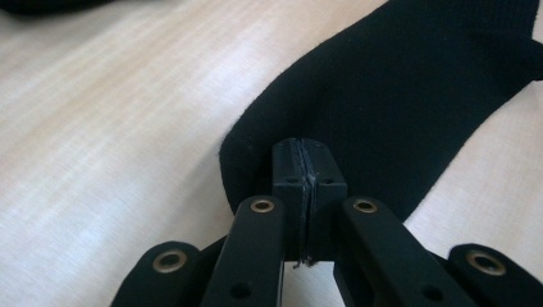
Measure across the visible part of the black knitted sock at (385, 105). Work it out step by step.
Physical size ≈ 7.8 cm
Opposite edges: (322, 45), (447, 163)
Apparent size = √((447 - 322)² + (163 - 45)²) = 172 px
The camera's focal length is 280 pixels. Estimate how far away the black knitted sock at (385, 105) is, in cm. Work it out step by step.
Depth = focal length × physical size / apparent size = 280 × 7.8 / 172 = 12.7 cm
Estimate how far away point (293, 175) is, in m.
0.080
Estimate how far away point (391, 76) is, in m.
0.124
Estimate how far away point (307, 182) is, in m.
0.080
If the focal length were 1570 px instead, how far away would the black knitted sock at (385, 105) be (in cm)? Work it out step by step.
Depth = focal length × physical size / apparent size = 1570 × 7.8 / 172 = 71.2 cm
